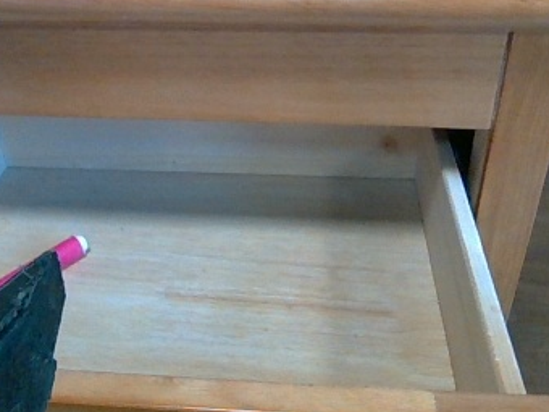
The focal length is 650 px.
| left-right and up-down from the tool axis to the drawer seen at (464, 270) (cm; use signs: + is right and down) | (9.8, 16.7) |
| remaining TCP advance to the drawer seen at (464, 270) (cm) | 17.9 |
